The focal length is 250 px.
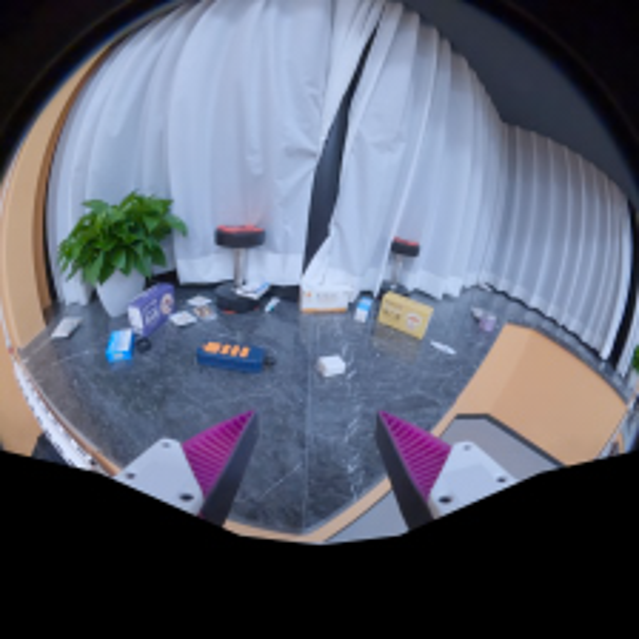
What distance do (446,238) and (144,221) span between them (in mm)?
1218

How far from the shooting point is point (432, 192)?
2.950 ft

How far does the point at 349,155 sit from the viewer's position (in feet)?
2.299

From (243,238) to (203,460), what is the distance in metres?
0.692

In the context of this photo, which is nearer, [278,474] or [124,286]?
[278,474]

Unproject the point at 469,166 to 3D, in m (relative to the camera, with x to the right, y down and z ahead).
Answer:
(0.690, -0.700, 0.829)

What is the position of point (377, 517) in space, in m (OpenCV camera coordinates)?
(0.267, 0.915, 0.840)

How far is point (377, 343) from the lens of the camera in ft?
2.416

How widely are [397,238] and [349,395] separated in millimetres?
746

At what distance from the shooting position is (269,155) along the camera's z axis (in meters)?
0.601

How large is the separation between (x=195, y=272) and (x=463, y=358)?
986 mm

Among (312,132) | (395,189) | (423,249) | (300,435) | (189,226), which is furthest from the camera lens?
(423,249)

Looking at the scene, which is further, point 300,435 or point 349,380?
point 349,380

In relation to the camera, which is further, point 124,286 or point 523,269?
point 523,269

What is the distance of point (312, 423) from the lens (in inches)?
17.47

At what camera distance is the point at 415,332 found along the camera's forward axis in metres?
0.799

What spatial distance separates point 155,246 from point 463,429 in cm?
208.6

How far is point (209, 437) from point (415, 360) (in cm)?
66.0

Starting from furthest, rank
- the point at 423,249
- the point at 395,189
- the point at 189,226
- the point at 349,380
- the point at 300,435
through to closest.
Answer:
the point at 423,249, the point at 395,189, the point at 189,226, the point at 349,380, the point at 300,435

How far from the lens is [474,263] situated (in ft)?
4.851

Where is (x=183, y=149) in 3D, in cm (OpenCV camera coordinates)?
(-41.1, -51.1, 53.5)

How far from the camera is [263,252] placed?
33.21 inches

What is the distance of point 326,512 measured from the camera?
0.932 ft
